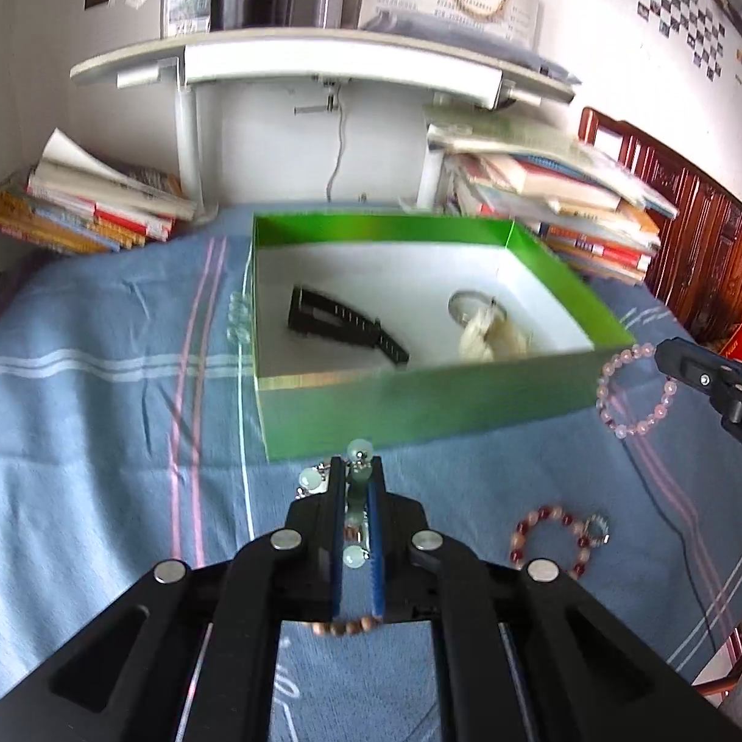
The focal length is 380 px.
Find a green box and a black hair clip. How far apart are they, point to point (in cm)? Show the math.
Green box: at (413, 399), depth ≈ 20.2 cm
Black hair clip: at (348, 323), depth ≈ 28.9 cm
Difference in the image plane ≈ 6.4 cm
Depth difference = 28.9 − 20.2 = 8.7 cm
Total distance = √(difference in the image plane² + depth difference²) = √(6.4² + 8.7²) = 10.8 cm
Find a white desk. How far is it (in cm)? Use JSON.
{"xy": [322, 63], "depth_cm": 19.9}
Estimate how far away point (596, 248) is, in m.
0.421
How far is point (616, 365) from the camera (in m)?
0.234
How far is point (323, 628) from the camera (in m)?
0.156
